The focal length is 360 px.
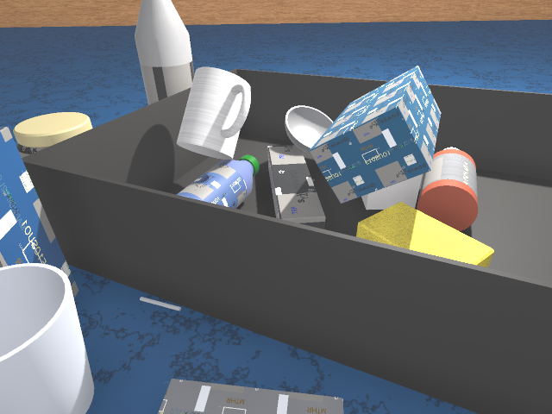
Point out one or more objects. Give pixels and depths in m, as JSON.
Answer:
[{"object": "mug", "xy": [215, 113], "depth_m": 0.416}, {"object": "bottle", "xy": [450, 189], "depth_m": 0.385}, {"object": "box", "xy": [293, 187], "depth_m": 0.432}]

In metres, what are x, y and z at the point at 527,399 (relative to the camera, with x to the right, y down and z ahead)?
(0.156, 0.119, 0.223)

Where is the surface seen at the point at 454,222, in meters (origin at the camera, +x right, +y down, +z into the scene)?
(0.198, 0.017, 0.402)

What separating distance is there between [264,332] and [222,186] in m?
0.176

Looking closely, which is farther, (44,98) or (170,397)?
(44,98)

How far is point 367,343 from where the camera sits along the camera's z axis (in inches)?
10.10

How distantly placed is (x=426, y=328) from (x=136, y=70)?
123.7 cm

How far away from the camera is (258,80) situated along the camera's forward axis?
619 millimetres

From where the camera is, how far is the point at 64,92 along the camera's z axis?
3.193 ft

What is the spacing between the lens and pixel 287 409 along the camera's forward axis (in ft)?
0.761

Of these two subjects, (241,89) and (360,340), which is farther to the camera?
(241,89)

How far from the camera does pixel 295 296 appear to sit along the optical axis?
0.263m

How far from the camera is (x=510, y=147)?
51.4cm

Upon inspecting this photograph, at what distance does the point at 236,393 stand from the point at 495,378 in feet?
0.541

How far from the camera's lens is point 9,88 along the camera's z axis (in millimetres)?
1023

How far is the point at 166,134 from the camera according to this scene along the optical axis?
49.3cm

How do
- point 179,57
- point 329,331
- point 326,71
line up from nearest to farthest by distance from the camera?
point 329,331 → point 179,57 → point 326,71

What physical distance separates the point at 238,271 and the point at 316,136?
1.112 feet
